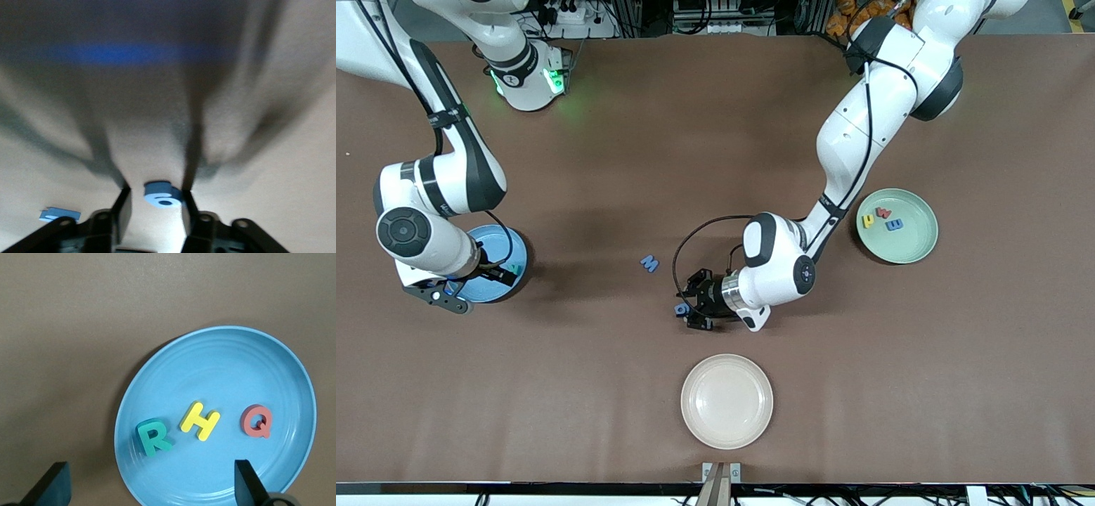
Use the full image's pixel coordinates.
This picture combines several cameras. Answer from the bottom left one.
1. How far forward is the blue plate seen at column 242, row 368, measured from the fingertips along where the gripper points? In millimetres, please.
114
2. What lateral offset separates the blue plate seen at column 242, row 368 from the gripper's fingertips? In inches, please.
right: 3.2
